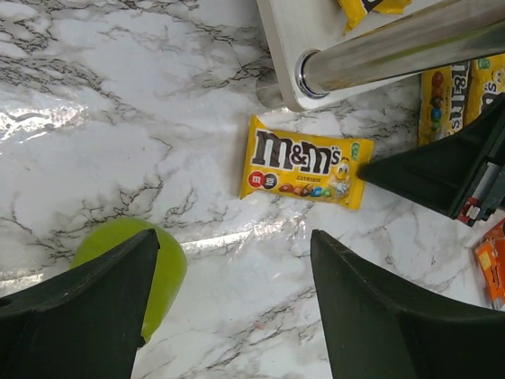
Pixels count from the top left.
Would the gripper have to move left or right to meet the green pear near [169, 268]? It's left for the green pear near [169, 268].
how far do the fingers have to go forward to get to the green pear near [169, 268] Around 0.018 m forward.
